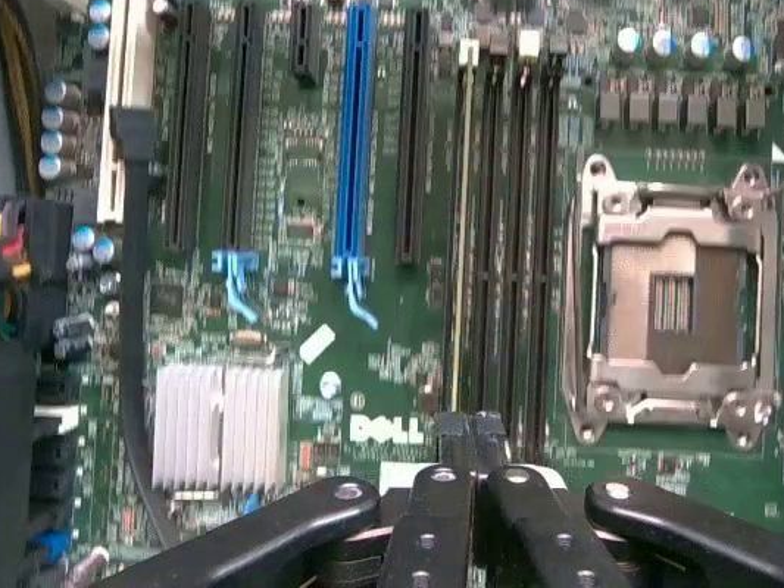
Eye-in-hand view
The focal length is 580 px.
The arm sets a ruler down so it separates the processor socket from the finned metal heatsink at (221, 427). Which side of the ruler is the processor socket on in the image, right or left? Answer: Right
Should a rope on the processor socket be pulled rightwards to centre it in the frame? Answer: No
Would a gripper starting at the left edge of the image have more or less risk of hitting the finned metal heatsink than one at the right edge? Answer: More
